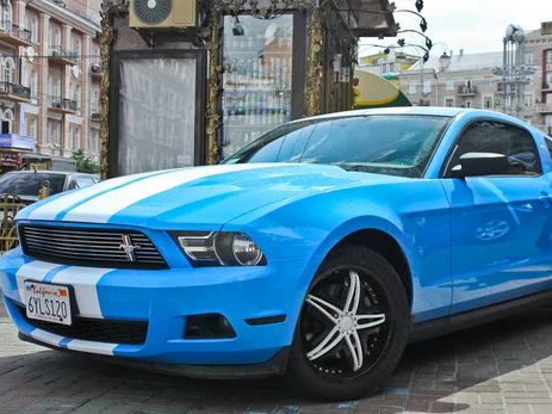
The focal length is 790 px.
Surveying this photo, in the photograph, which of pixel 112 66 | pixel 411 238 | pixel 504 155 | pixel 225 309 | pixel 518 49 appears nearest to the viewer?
pixel 225 309

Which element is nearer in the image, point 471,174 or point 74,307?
point 74,307

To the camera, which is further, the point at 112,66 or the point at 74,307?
the point at 112,66

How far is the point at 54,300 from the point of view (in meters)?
3.54

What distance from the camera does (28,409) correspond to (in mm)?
3472

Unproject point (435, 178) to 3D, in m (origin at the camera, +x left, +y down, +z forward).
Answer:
(-0.84, -0.15, 4.19)

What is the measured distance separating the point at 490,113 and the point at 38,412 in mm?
3199

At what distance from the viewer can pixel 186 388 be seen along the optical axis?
3831 mm

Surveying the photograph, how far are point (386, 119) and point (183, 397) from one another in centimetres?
203

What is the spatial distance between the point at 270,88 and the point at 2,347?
722cm

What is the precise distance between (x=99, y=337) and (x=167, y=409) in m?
0.44

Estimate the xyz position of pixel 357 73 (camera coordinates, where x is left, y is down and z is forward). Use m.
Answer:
(-1.73, -2.84, 16.96)

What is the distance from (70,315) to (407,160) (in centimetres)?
194

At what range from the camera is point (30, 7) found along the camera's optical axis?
4955 cm

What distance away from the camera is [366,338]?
370cm

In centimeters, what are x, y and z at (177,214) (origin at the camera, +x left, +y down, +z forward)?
(41, 3, 333)

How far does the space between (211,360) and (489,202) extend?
1.96m

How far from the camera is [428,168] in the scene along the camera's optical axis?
421 cm

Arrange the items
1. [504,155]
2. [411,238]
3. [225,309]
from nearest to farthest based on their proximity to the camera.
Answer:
[225,309] → [411,238] → [504,155]

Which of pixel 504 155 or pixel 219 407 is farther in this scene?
pixel 504 155

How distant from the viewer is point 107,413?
3413 millimetres

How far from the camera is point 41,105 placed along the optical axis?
52069 millimetres

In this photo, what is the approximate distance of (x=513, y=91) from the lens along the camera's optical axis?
41.9m
